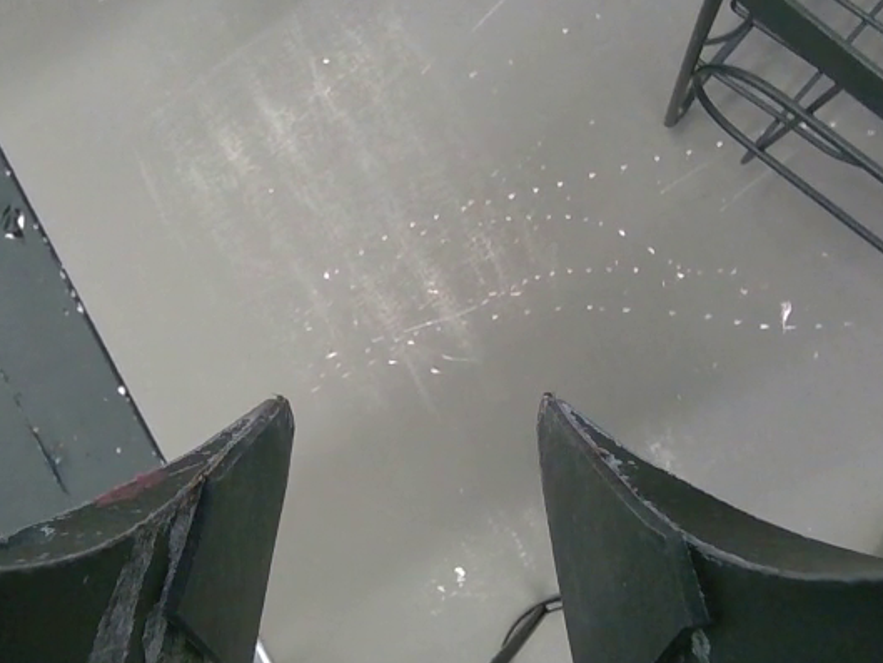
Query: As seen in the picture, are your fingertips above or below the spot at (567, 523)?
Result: above
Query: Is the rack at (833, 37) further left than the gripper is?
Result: no
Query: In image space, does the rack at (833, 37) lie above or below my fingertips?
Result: above
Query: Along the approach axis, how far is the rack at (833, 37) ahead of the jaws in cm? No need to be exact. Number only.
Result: 7
